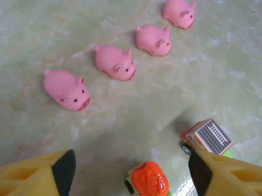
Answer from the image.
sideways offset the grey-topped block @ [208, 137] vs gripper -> 7 centimetres to the right.
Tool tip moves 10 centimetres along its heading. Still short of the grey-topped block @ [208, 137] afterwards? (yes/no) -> No.
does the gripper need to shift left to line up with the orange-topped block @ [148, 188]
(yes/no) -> No.
